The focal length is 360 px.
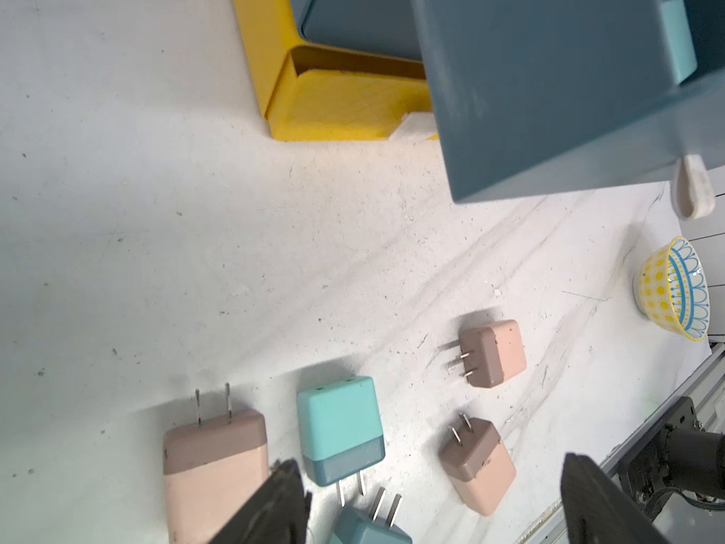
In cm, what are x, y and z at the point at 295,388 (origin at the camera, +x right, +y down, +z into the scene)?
(-3.7, 6.4, 22.3)

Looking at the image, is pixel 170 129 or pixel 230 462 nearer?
pixel 230 462

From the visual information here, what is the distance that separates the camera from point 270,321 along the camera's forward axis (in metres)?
0.222

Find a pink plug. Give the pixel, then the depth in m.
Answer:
(215,480), 0.184 m

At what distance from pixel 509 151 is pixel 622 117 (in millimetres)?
30

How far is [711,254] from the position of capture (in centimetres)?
52.0

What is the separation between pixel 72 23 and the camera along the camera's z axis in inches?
7.96

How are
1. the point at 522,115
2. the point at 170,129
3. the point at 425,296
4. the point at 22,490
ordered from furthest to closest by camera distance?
the point at 425,296 > the point at 170,129 > the point at 22,490 > the point at 522,115

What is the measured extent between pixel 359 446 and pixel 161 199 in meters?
0.163

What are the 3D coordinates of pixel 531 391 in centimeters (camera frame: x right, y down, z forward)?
(15.7, 10.3, 31.2)

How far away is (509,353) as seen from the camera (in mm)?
271

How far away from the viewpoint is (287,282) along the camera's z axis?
0.229m

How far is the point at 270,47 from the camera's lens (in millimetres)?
194

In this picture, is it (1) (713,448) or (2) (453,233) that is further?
(1) (713,448)

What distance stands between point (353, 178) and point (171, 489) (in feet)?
0.619

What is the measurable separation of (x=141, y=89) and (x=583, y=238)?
1.365 feet

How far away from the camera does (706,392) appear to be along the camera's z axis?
1.526 feet

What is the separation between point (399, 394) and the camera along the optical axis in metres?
0.251
